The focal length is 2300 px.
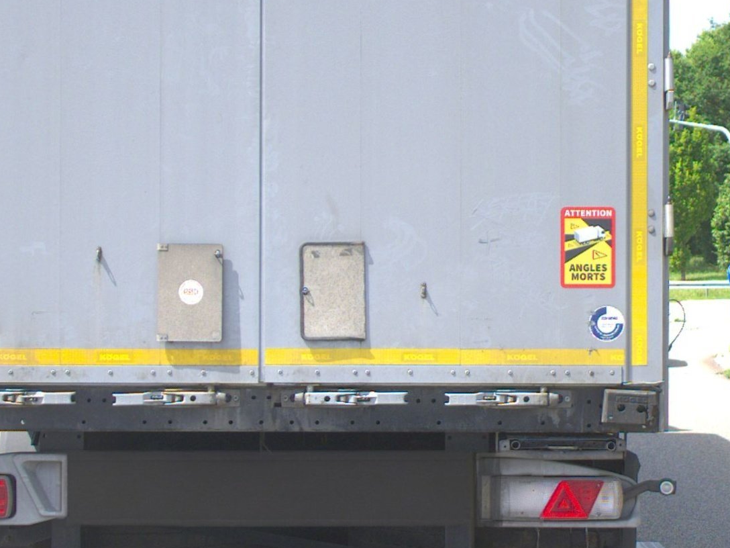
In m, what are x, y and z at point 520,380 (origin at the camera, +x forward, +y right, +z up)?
(7.04, 0.48, -0.32)

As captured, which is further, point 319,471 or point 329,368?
point 319,471

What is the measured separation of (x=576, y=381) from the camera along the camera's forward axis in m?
7.05

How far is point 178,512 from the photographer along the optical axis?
7243mm

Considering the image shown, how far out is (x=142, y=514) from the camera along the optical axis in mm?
7342

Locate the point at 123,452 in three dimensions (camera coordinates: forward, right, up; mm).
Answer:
(8440, -886, -651)

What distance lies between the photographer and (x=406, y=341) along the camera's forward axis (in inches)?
286

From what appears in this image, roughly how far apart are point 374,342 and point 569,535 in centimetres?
87

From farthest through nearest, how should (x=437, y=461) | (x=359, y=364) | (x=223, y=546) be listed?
(x=437, y=461), (x=223, y=546), (x=359, y=364)

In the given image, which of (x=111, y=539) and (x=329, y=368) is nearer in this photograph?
(x=329, y=368)

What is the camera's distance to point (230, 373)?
705 centimetres

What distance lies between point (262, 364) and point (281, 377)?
7 centimetres

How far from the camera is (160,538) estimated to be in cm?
795

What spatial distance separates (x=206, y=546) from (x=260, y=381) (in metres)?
1.11

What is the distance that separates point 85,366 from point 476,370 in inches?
47.4

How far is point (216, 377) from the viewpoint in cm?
707

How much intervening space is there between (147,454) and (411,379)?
248 centimetres

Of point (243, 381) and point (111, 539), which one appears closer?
point (243, 381)

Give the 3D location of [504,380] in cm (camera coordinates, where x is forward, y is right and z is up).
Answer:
(704, 43, -32)

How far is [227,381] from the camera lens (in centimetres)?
707

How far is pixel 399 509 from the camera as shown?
7297 millimetres

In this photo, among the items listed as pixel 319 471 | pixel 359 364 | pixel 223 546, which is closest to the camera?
pixel 359 364

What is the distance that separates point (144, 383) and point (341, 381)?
661 millimetres
